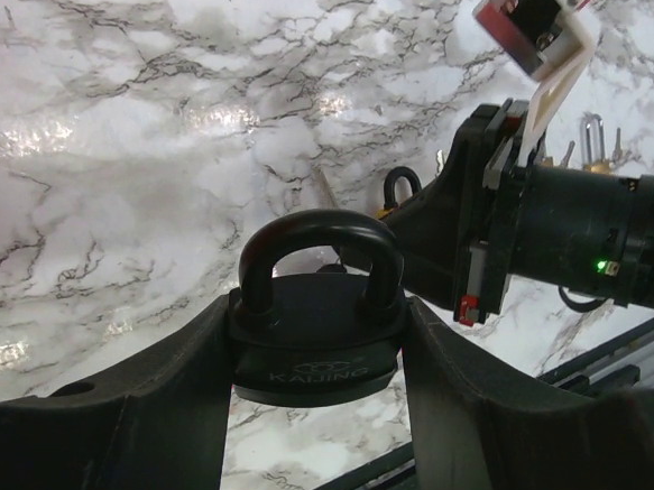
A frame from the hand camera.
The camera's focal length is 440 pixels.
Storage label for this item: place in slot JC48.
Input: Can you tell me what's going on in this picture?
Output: A robot gripper holds a black padlock above a marble-patterned surface, with another robot arm reaching in from the right and more padlocks and keys lying nearby.
Input: Which is further off, the spot at pixel (304, 325) or the spot at pixel (245, 184)?
Output: the spot at pixel (245, 184)
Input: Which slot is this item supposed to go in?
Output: It should go in slot JC48.
Input: Judging from the image, how far is the spot at pixel (36, 154) from the black padlock @ (316, 341) in millimeters?
Output: about 193 millimetres
Input: Going by depth from the camera, is the spot at pixel (186, 178) the nearer one relative to the spot at pixel (282, 414)?
Output: yes
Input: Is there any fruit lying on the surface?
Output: No, there is no fruit in view.
Input: Distance from camera to the black padlock @ (316, 341): does it exceed 60 millimetres?
Output: yes
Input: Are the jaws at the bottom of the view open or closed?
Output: They are closed around an object.
